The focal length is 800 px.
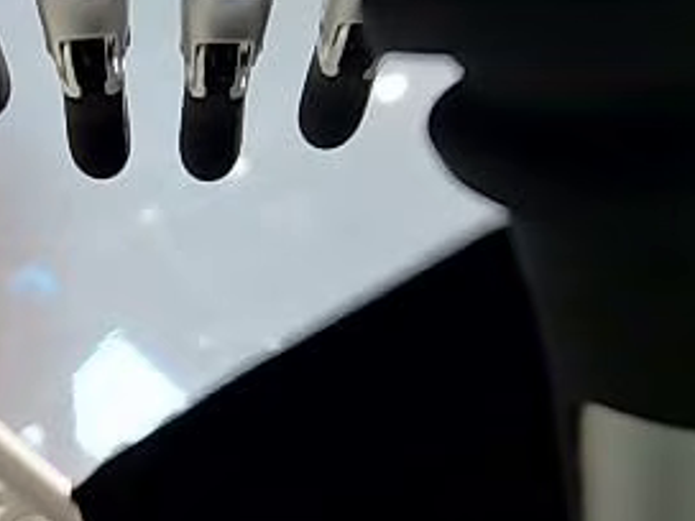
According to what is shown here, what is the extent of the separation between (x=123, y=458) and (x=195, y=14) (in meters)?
0.128

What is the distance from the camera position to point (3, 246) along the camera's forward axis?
666mm

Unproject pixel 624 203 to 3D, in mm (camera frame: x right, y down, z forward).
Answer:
(21, -4, 70)

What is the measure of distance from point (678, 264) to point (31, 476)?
0.731 feet

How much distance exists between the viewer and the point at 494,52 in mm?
69

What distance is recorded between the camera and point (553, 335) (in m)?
0.084

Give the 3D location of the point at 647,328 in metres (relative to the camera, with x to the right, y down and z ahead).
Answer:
(0.025, 0.006, 0.076)

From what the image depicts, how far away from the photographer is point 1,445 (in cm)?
23.7

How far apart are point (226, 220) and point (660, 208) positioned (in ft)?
2.365

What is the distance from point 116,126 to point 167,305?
0.590m

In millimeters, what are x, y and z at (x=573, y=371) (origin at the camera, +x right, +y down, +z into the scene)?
(21, 11, 84)

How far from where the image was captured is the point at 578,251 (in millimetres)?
75

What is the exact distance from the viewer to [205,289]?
0.762 meters

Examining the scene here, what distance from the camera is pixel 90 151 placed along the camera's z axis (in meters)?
0.174

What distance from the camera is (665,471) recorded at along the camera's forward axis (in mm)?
83

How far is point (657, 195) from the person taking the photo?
6.9cm

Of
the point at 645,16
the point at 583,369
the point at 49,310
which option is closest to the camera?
the point at 645,16

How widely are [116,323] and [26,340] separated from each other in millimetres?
85

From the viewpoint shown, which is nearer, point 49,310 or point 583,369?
point 583,369

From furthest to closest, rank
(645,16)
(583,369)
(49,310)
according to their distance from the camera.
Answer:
(49,310)
(583,369)
(645,16)
